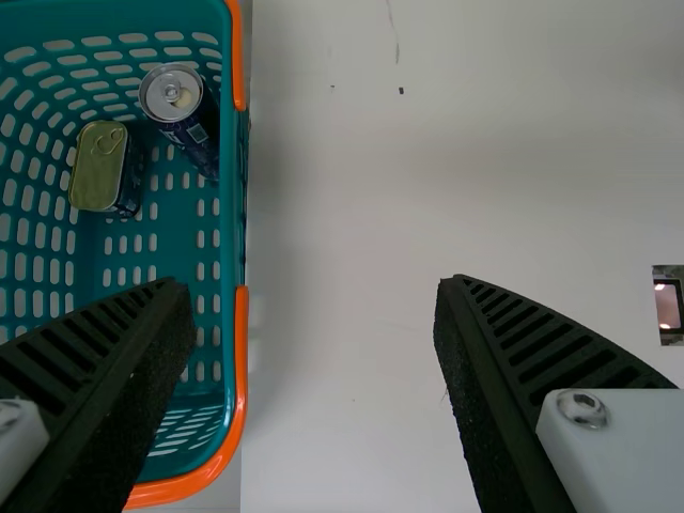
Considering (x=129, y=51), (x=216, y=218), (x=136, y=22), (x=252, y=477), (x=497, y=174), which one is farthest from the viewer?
(x=216, y=218)

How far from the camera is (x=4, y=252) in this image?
37.3 centimetres

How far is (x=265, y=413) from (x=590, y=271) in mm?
268

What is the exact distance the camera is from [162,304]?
103mm

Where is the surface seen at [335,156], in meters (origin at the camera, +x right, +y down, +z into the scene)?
(-0.006, -0.076, 0.341)

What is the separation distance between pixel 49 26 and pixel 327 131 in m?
0.256

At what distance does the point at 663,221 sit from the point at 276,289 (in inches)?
12.04

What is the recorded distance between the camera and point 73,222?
0.449 meters

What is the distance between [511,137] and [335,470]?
292mm

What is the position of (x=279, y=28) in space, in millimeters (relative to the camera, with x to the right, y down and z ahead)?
(-55, -195, 364)

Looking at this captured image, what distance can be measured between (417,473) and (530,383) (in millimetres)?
256

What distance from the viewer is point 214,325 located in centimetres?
45.8

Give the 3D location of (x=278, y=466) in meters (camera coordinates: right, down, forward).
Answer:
(-0.046, 0.157, 0.301)

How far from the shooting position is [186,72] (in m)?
0.345

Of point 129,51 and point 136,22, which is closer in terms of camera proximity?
point 136,22

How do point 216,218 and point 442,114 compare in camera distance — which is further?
point 216,218

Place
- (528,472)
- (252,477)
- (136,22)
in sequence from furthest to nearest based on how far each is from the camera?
(136,22) → (252,477) → (528,472)

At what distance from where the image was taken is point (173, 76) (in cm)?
34.4

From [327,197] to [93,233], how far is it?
30.7 cm

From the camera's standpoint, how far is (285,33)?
0.363 meters

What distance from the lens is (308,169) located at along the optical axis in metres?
0.340

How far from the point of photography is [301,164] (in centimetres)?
34.1

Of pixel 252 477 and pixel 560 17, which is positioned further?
pixel 560 17
